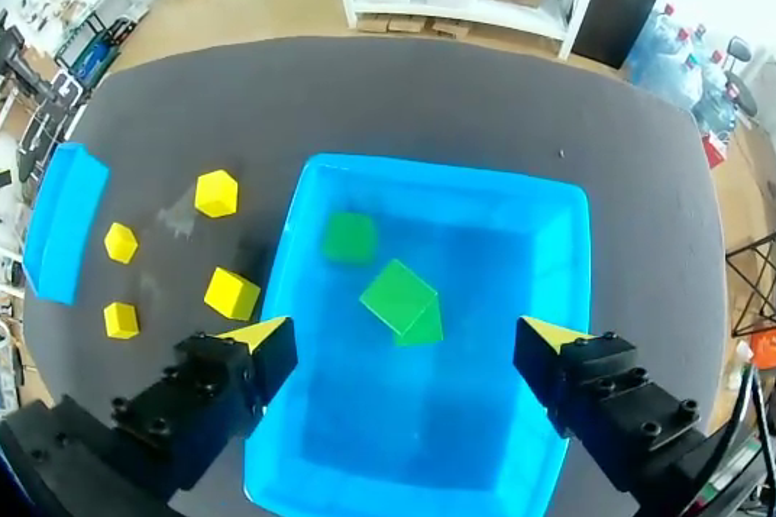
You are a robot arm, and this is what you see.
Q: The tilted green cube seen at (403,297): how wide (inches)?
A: 1.2 inches
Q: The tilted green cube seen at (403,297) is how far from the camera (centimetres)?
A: 14.9 centimetres
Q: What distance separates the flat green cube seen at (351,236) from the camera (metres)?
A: 0.207 metres
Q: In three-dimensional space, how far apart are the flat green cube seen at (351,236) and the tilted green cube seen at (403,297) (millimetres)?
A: 74 millimetres
